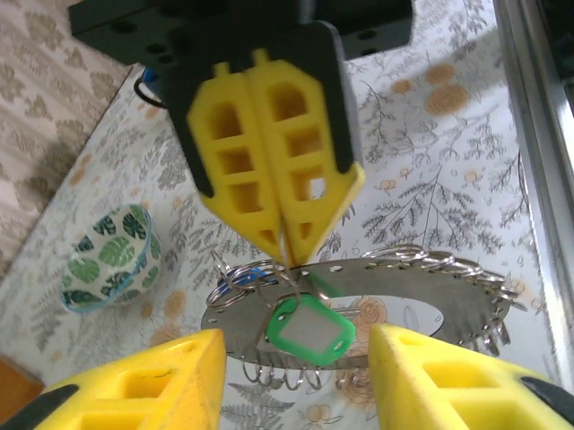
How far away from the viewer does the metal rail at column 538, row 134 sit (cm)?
27.8 centimetres.

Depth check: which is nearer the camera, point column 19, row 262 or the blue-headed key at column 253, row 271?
The blue-headed key at column 253, row 271.

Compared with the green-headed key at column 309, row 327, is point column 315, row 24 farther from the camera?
Nope.

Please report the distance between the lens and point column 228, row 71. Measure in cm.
9.7 centimetres.

